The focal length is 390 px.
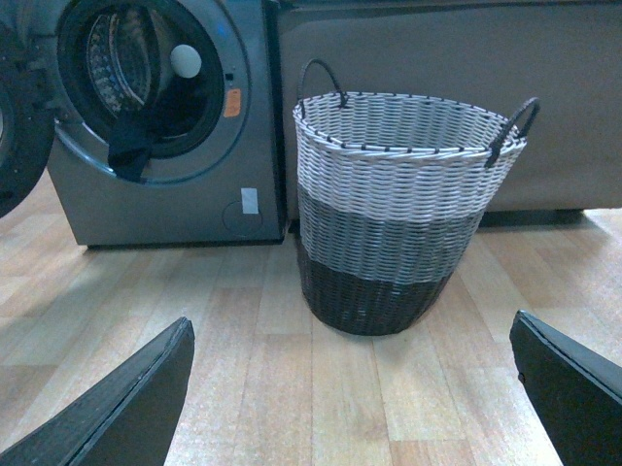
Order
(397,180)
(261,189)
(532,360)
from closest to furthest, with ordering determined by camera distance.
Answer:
(532,360) → (397,180) → (261,189)

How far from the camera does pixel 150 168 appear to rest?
37.56 inches

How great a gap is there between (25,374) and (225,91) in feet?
2.340

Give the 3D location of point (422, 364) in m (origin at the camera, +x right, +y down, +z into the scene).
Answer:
(0.220, 0.252, 0.766)

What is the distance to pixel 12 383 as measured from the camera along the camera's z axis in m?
0.735

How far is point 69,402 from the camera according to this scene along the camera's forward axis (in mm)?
692

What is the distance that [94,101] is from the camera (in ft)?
2.897

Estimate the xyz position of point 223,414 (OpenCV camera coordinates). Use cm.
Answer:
(-15.3, 30.6, 66.7)

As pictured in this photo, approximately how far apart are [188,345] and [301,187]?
67.0cm

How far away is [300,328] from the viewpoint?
2.801 ft

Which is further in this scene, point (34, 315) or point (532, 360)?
point (34, 315)

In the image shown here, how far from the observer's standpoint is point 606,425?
2.87 inches

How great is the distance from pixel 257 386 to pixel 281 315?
203mm

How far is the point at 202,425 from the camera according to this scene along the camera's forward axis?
64.7 cm

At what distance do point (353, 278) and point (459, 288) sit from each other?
355 millimetres

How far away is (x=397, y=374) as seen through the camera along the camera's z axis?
0.745 m

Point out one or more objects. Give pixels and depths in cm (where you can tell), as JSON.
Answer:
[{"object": "washing machine", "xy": [166, 204]}, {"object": "dark garment", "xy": [131, 145]}, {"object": "sofa", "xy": [437, 57]}, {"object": "basket", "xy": [398, 194], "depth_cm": 64.3}]
